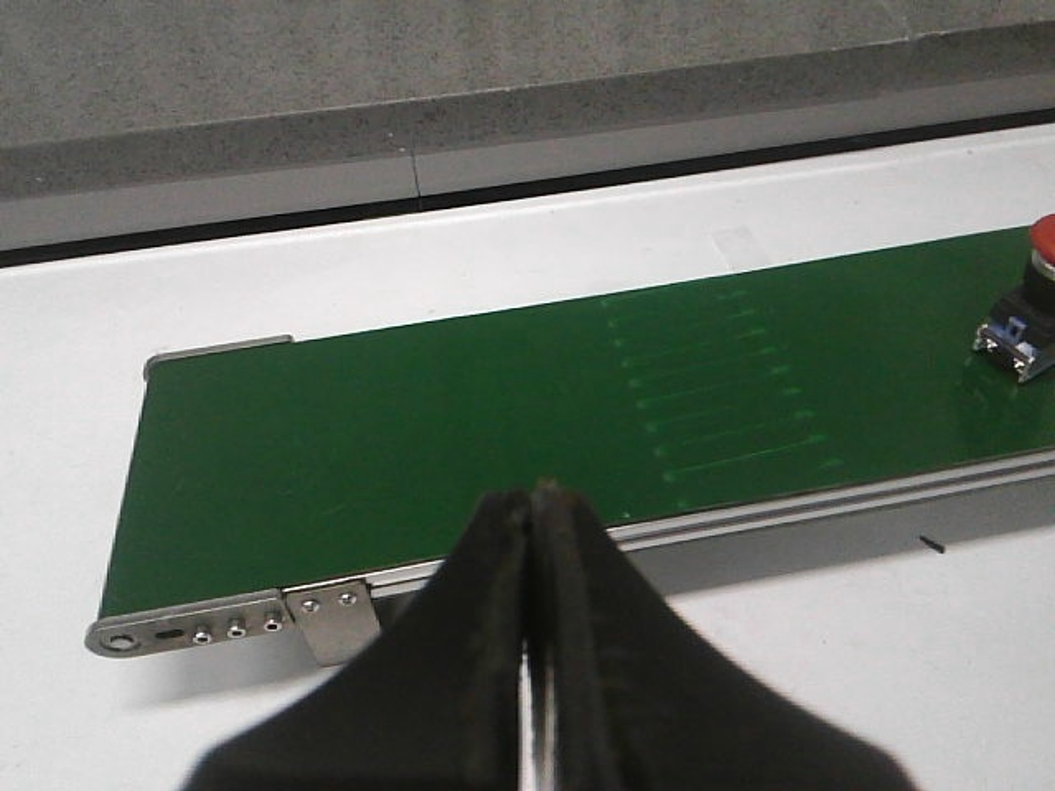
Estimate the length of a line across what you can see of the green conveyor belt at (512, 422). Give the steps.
Actual size: about 42.0 cm
Opposite edges: (126, 491), (970, 342)
Apparent size = sqrt((970 - 126)^2 + (491 - 342)^2) = 857 px
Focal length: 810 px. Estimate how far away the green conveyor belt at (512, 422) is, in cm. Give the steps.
Depth = focal length * actual size / apparent size = 810 * 42.0 / 857 = 39.7 cm
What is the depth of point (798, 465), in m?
0.369
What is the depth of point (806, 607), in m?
0.395
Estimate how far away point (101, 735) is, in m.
0.369
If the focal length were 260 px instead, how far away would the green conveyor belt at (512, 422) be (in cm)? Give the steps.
Depth = focal length * actual size / apparent size = 260 * 42.0 / 857 = 12.7 cm
